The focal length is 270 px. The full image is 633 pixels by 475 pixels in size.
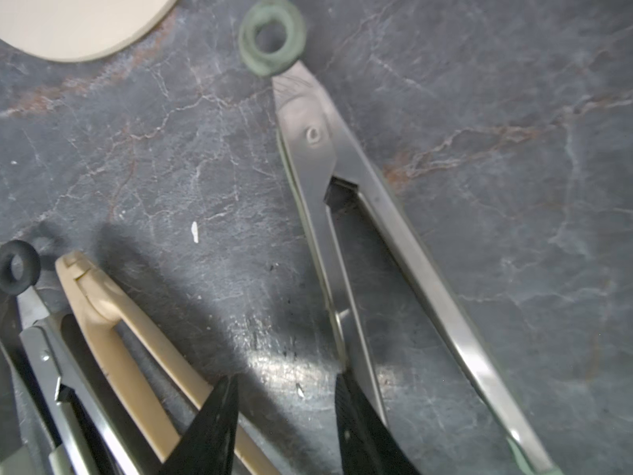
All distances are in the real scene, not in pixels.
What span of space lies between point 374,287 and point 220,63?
107mm

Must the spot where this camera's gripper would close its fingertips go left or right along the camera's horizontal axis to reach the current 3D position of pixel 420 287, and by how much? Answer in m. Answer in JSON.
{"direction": "right", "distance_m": 0.049}

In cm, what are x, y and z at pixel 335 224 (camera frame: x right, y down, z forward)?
(0.7, -0.5, 11.1)

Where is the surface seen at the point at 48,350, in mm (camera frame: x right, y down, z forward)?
(-120, 47, 105)

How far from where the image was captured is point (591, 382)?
114 millimetres

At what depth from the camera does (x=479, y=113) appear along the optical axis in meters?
0.106

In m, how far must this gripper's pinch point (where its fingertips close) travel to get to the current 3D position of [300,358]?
0.023

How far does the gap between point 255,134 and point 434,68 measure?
0.235 ft

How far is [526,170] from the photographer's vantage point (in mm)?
107

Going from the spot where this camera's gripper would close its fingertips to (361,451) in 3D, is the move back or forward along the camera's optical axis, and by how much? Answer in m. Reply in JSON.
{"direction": "back", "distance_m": 0.025}

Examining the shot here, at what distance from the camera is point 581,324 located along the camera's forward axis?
0.367 ft

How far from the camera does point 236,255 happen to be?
0.114 meters

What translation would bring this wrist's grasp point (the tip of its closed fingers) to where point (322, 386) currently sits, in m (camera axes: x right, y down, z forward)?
(0.013, 0.011, 0.024)

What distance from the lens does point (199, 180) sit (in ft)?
0.364

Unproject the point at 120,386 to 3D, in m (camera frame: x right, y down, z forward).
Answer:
(-0.079, 0.056, 0.098)

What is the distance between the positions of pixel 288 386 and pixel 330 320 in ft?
0.117

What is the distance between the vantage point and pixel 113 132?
110mm

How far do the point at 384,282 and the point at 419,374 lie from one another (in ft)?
0.129

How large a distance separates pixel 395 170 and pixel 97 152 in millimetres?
132

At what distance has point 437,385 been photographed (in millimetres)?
116

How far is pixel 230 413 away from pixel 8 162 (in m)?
0.154

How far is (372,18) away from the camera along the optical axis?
103 millimetres
